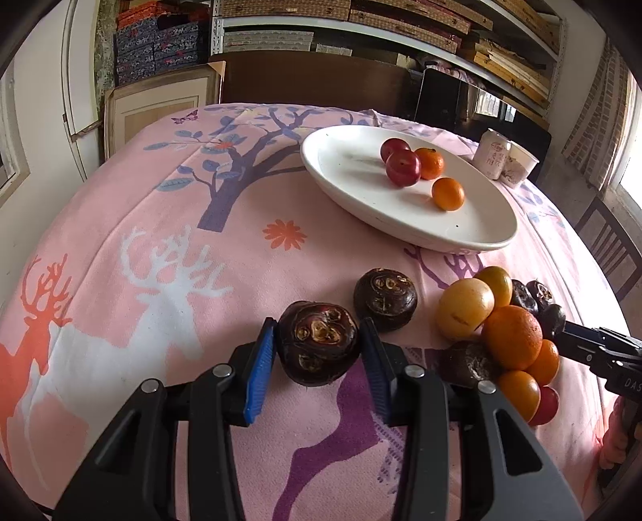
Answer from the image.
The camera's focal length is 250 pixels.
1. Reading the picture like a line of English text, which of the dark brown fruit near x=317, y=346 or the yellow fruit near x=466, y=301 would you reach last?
the yellow fruit
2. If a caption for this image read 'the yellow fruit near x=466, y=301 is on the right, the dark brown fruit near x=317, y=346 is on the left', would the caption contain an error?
no
